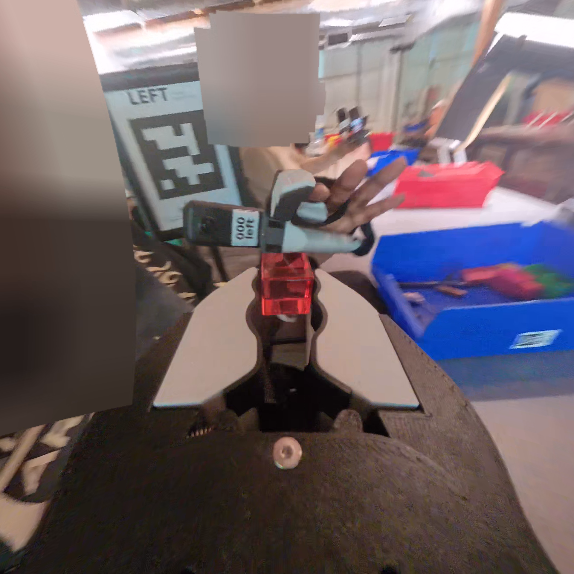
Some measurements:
how far is it the spot at pixel 497,124 to the spot at pixel 562,173
In centimetres, please. No need to be exact. -> 175
how far is it the spot at pixel 126,131 to the spot at pixel 353,215
In centimetres, please. No need to be exact. -> 51
how far is it the spot at pixel 240,249 to the spot at pixel 278,474
In centimetres, please. No need to be exact. -> 243
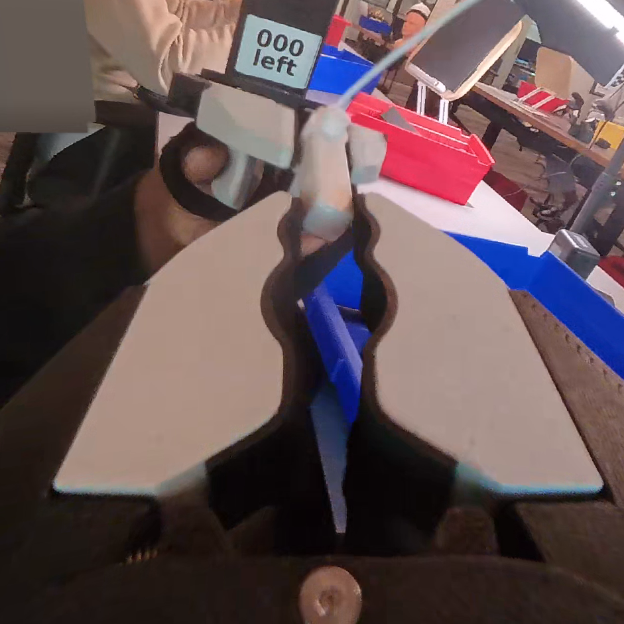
how far is it the spot at pixel 603,478 to the spot at pixel 140,14
In centimetres, please. No need to be exact. -> 99
how far is it the spot at pixel 200,545 to the spot at pixel 441,434
In centimetres, please. No need to be exact. -> 3
how far is it the spot at pixel 619,124 to the spot at pixel 594,416
In centimetres, please. No need to be exact. -> 327
